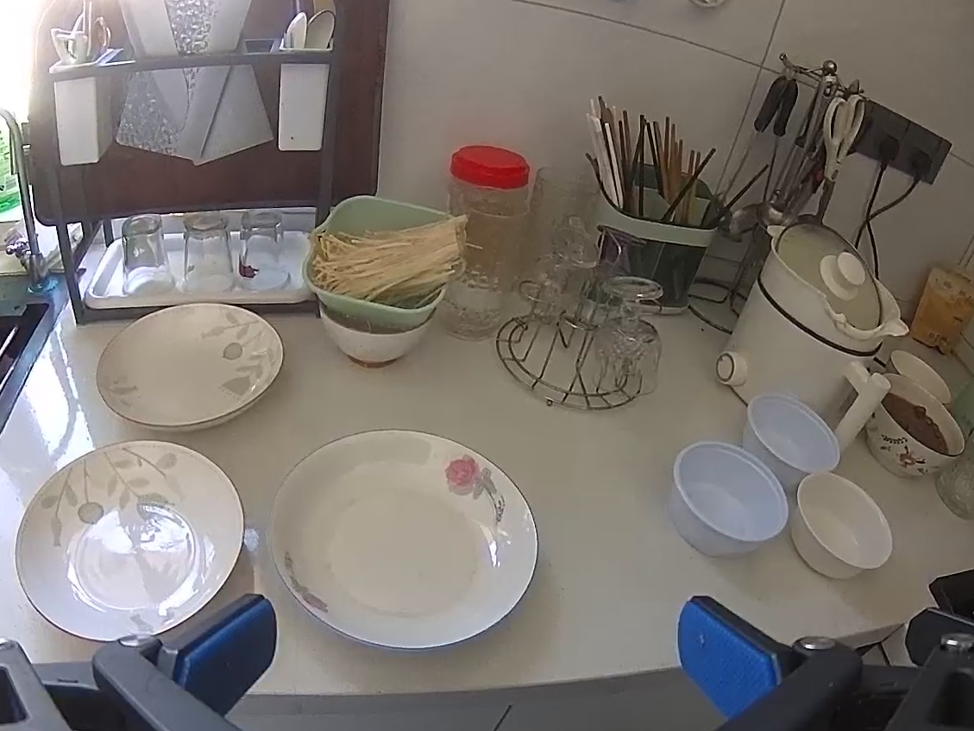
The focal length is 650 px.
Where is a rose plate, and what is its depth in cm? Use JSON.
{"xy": [405, 548], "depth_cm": 50.0}
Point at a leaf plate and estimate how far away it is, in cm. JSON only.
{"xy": [128, 535], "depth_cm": 45.3}
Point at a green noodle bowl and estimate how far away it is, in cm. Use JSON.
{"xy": [386, 263], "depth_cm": 57.3}
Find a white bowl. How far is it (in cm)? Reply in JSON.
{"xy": [840, 524], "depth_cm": 59.9}
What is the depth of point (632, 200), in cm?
71.4
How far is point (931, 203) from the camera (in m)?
0.852
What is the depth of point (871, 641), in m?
0.539
